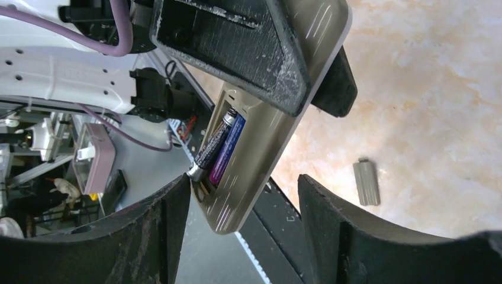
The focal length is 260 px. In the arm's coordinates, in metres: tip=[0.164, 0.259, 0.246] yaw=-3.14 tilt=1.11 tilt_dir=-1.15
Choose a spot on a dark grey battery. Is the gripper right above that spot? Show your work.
Dark grey battery: at (204, 160)
Where the gripper would land: (244, 179)
Offset right in the picture ≈ -0.009 m
Offset up in the picture ≈ 0.010 m
Picture right, in the arm's axes = (cos(yaw), sin(yaw)) = (cos(-3.14), sin(-3.14)) = (-1.000, -0.002)
Picture up, in the arm's axes = (-sin(yaw), cos(yaw)) = (0.002, -1.000)
Move = offset right · picture right + offset up · picture up = -0.009 · (-1.000, -0.002) + 0.010 · (0.002, -1.000) = (0.009, -0.010) m
Target = tip + move = (0.164, 0.259) + (0.009, -0.010) = (0.173, 0.249) m
Distance to move = √(0.009² + (-0.010)²) = 0.013 m
Lined up (within 0.02 m)? 0.013 < 0.02, so yes
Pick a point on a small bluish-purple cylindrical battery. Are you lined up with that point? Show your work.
Small bluish-purple cylindrical battery: at (227, 150)
Where the gripper would land: (244, 179)
Offset right in the picture ≈ 0.009 m (as if seen from straight overhead; perspective puts the point's pixel left of the landing spot)
Offset up in the picture ≈ 0.015 m
Picture right, in the arm's axes = (cos(yaw), sin(yaw)) = (cos(-3.14), sin(-3.14)) = (-1.000, -0.002)
Picture up, in the arm's axes = (-sin(yaw), cos(yaw)) = (0.002, -1.000)
Move = offset right · picture right + offset up · picture up = 0.009 · (-1.000, -0.002) + 0.015 · (0.002, -1.000) = (-0.009, -0.015) m
Target = tip + move = (0.164, 0.259) + (-0.009, -0.015) = (0.155, 0.244) m
Distance to move = √((-0.009)² + (-0.015)²) = 0.017 m
Lined up (within 0.02 m)? 0.017 < 0.02, so yes
